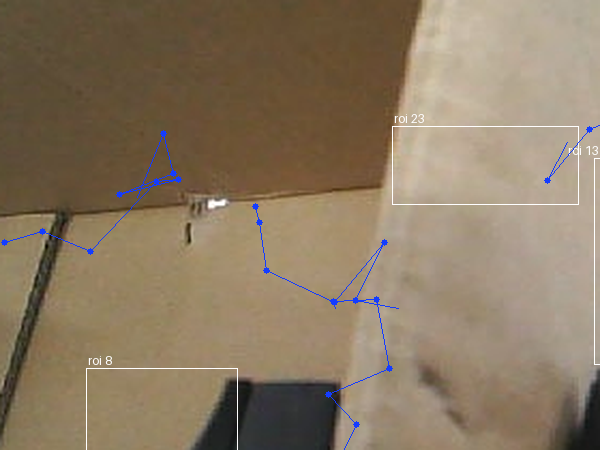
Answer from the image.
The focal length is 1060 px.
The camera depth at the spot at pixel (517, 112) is 9.3 cm.
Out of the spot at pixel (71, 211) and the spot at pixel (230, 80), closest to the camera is the spot at pixel (230, 80).
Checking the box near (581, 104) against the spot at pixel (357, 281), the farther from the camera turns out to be the spot at pixel (357, 281).
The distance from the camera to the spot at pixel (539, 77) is 9.6 cm.
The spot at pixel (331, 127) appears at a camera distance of 33.9 cm.
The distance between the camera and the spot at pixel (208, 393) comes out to 37.9 cm.
